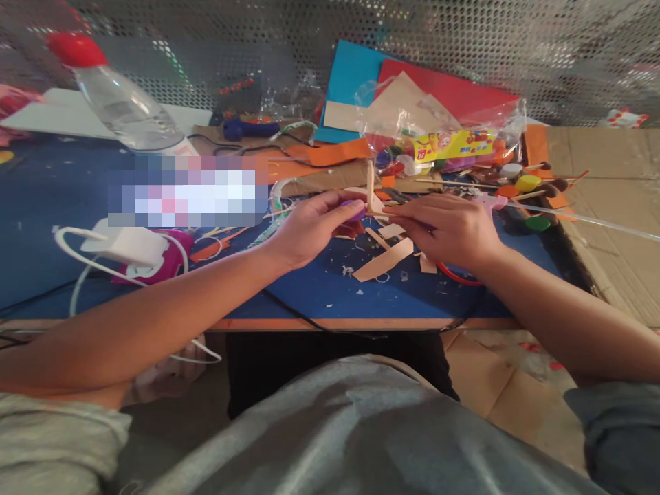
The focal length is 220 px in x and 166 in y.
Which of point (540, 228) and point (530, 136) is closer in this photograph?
point (540, 228)

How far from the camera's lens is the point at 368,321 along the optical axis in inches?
10.72

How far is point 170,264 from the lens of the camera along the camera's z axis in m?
0.289

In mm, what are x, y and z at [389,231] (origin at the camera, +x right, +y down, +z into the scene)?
(95, -32, 339)

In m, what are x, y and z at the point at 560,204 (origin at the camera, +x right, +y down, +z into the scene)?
(0.424, -0.103, 0.371)

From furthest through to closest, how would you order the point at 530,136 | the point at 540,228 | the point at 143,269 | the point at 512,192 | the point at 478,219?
the point at 530,136 → the point at 512,192 → the point at 540,228 → the point at 143,269 → the point at 478,219

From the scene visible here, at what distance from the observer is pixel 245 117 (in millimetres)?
503

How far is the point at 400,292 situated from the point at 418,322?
5.3 centimetres

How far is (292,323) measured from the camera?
27.3 centimetres

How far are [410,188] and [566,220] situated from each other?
27.7 centimetres

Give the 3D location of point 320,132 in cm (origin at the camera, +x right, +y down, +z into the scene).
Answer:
(-1.6, -28.9, 42.2)

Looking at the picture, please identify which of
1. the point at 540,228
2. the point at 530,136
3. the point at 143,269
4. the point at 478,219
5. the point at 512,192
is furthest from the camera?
the point at 530,136

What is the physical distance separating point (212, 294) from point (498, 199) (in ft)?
1.459

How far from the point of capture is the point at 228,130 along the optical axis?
440 mm

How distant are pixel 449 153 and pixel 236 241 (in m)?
0.412

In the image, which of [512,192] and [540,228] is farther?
[512,192]

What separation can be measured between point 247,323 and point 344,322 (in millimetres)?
120

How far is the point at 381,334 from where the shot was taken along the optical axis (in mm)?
307

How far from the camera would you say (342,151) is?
15.24 inches

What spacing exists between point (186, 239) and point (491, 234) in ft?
1.270

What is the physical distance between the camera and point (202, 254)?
32.8cm

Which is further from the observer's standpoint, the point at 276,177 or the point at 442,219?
the point at 276,177

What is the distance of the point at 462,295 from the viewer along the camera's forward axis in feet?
0.930
